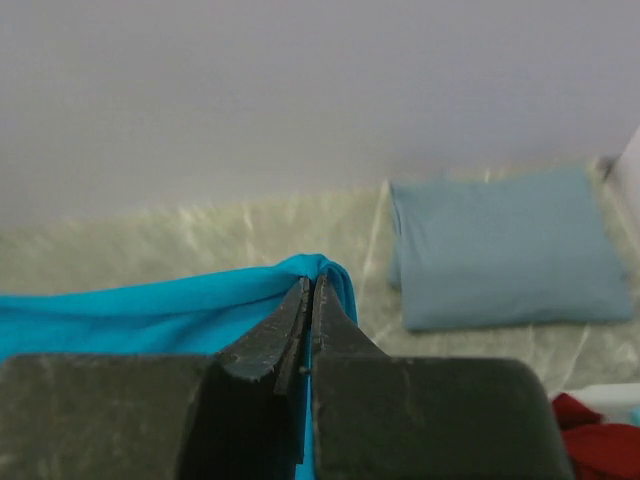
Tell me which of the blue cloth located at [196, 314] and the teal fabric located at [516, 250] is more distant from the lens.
The teal fabric.
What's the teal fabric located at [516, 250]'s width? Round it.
31 cm.
